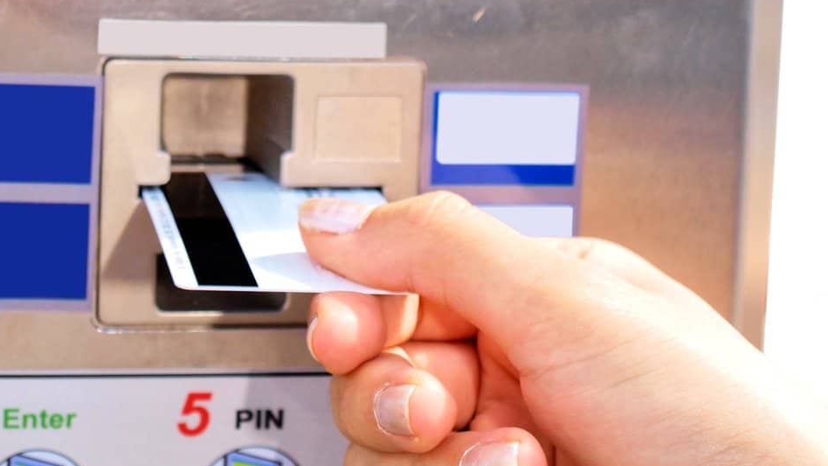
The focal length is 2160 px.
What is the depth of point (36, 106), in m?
0.515
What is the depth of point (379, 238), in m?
0.498
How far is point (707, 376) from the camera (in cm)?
50.4
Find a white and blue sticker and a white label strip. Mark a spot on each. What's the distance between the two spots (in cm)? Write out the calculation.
White and blue sticker: pixel (10, 190), depth ≈ 51.7 cm
White label strip: pixel (240, 38), depth ≈ 52.0 cm
Difference across the image ≈ 6.6 cm
Depth difference = 52.0 − 51.7 = 0.3 cm
Total distance = √(difference across the image² + depth difference²) = √(6.6² + 0.3²) = 6.6 cm
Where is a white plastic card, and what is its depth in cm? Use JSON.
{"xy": [250, 229], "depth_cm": 50.0}
